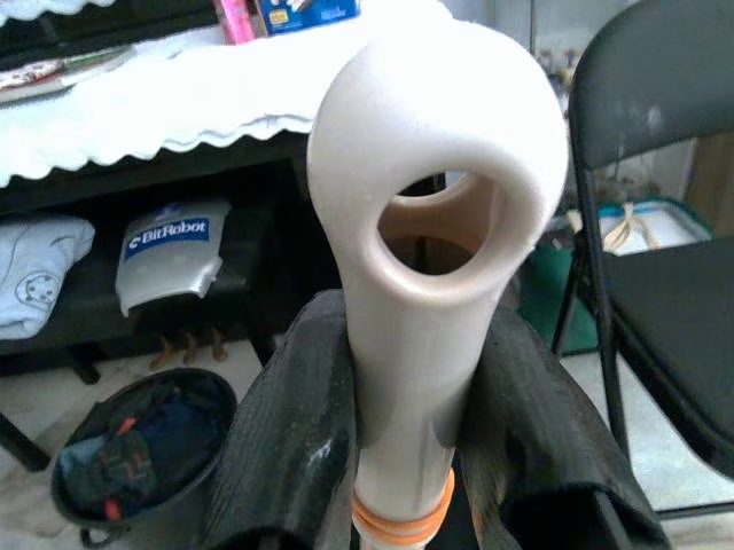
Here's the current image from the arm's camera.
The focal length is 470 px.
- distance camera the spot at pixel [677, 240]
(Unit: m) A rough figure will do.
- 0.98 m
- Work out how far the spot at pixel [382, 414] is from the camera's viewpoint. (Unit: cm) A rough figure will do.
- 7 cm
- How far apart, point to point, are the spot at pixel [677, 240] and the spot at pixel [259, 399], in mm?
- 1142 mm
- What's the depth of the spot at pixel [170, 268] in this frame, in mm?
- 721 mm
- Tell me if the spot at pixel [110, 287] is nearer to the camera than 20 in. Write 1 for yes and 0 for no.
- 0
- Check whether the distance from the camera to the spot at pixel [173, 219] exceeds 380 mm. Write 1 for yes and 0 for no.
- 1
